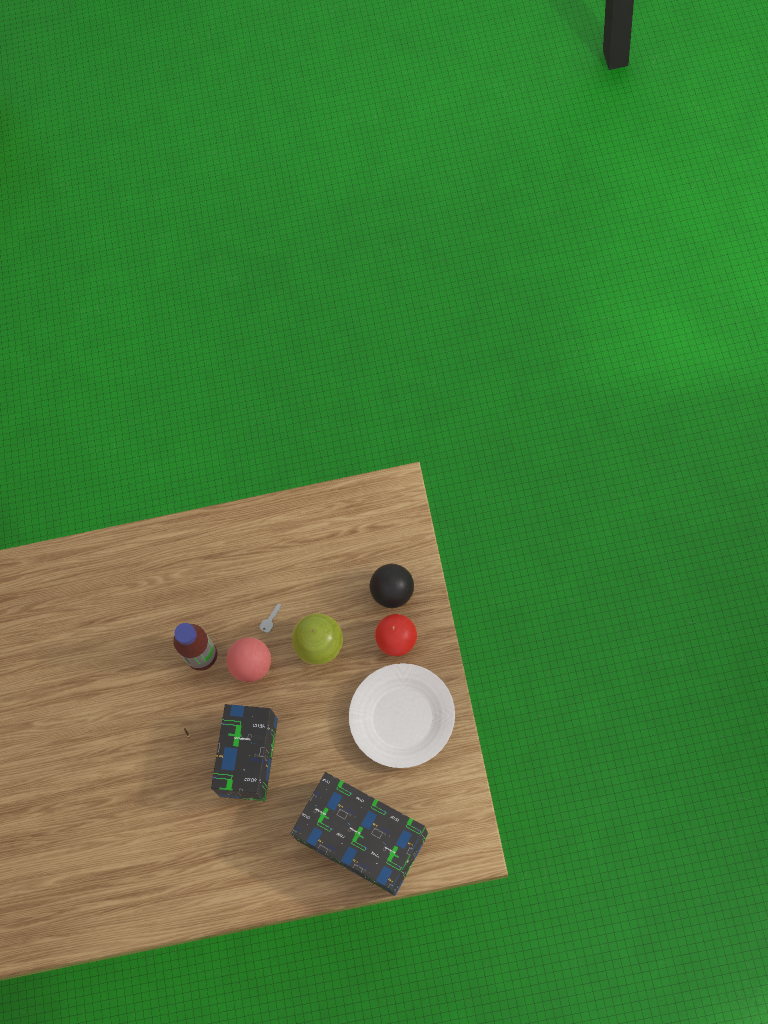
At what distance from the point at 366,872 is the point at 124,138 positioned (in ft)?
6.834

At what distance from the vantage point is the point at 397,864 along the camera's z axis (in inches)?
77.36

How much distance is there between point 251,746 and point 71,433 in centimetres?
127.1

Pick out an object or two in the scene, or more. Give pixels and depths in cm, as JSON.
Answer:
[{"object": "box", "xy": [360, 833], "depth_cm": 198.6}]

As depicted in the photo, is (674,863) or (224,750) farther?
(674,863)

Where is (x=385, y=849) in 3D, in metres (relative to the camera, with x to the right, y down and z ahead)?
(0.002, 0.468, 1.974)

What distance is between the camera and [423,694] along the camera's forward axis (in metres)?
2.116

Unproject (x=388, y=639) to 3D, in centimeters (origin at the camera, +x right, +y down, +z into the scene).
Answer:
(0.7, 18.8, 210.3)

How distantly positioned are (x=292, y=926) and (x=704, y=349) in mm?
1455

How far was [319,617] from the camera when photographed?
2.118m

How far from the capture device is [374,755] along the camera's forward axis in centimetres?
207.6

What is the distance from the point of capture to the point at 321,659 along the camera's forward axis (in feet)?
6.921

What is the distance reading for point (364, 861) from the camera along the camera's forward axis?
197.1 centimetres

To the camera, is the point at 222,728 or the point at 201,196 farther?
the point at 201,196

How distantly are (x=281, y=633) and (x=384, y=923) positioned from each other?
760mm

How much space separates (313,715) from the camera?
212.7 cm

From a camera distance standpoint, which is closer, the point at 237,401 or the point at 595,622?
the point at 595,622

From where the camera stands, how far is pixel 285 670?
215.8cm
